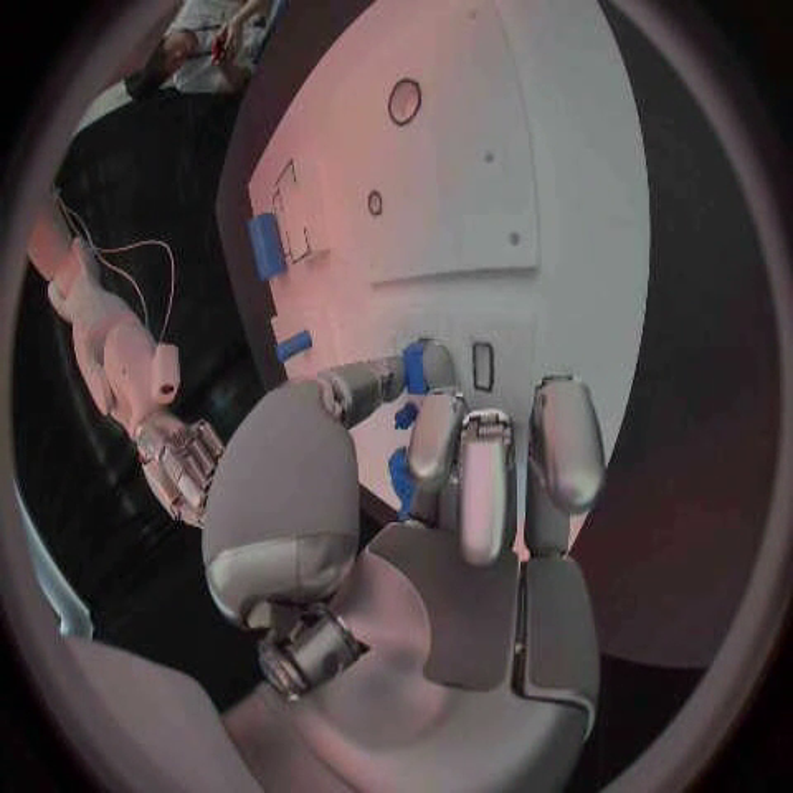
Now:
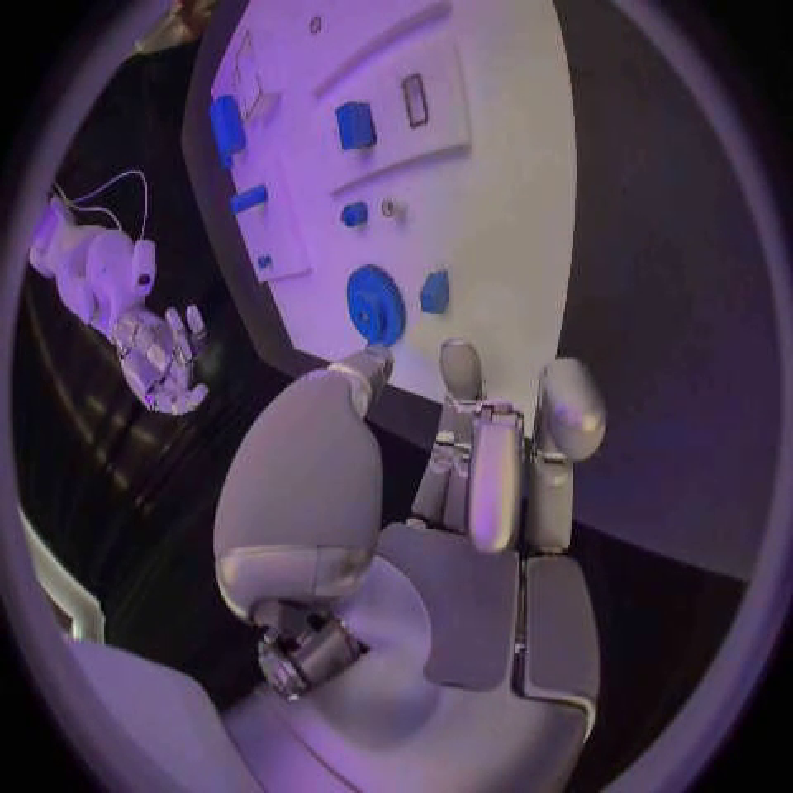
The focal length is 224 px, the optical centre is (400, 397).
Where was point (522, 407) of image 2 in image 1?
hidden
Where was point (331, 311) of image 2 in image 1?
[369, 456]
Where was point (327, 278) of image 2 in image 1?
[369, 434]
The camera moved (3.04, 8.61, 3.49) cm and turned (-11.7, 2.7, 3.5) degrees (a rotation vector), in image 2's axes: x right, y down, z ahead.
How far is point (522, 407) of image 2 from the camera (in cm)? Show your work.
Match in image 1: hidden, so can't triangulate
Estimated depth ~ 16.2 cm
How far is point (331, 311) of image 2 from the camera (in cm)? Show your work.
Match in image 1: (369, 456)
Lens distortion: too large to triangulate
Estimated depth ~ 25.0 cm
